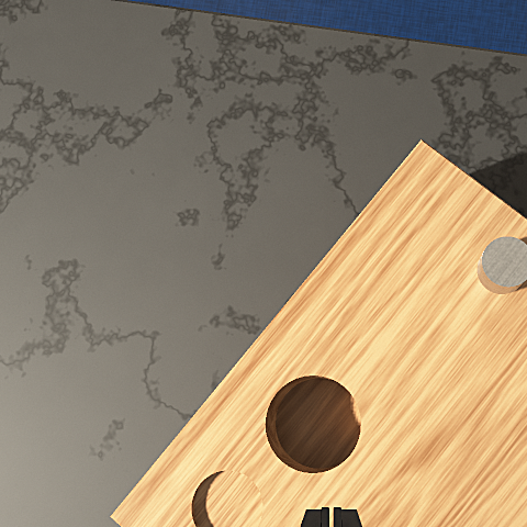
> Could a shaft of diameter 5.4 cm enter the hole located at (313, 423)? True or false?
false
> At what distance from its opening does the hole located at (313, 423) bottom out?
2.2 cm
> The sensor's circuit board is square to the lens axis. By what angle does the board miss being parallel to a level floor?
14°
